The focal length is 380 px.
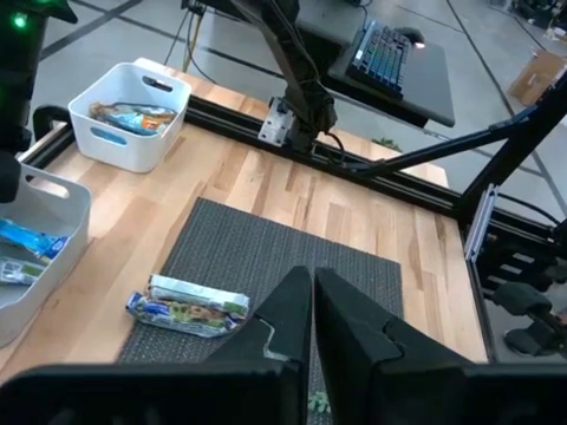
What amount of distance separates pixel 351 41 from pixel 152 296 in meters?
0.84

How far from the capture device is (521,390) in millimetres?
35

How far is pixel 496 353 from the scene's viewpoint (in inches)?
22.95

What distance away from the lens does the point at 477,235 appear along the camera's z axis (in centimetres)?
72.4

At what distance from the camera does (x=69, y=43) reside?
2384 millimetres

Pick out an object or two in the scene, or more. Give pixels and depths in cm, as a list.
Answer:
- bars [188,309]: 45.7 cm

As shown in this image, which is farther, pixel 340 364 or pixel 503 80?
pixel 503 80

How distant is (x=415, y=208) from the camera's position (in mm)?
778

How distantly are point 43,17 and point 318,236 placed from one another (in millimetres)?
466

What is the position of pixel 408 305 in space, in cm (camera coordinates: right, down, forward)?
(19.4, 14.5, 59.6)

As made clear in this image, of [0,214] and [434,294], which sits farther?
[434,294]

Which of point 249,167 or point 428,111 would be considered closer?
point 249,167

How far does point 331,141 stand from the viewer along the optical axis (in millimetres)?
838

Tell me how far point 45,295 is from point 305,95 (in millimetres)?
488

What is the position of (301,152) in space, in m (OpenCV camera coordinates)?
(0.036, -0.118, 0.760)

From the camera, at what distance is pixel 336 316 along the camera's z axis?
0.08 metres

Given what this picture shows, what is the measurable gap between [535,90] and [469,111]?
958mm

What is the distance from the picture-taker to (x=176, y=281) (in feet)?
1.54
